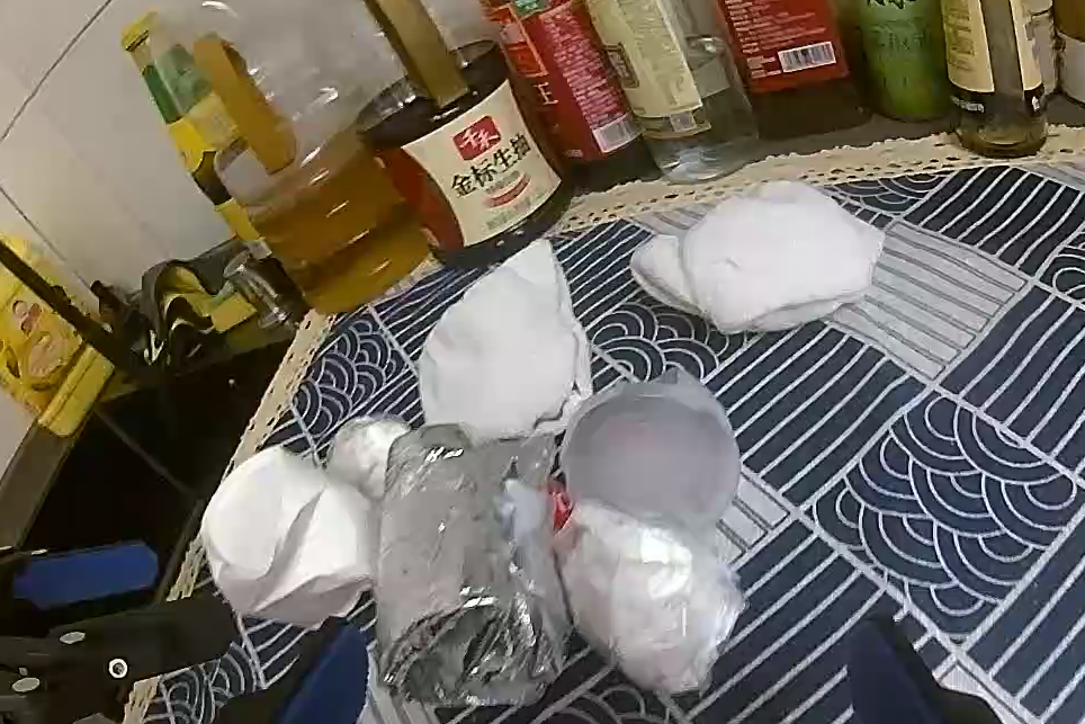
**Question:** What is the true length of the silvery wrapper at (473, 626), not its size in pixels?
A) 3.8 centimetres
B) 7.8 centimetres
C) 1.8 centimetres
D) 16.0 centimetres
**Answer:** B)

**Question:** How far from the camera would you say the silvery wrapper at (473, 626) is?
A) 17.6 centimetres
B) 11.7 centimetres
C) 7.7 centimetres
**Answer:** A)

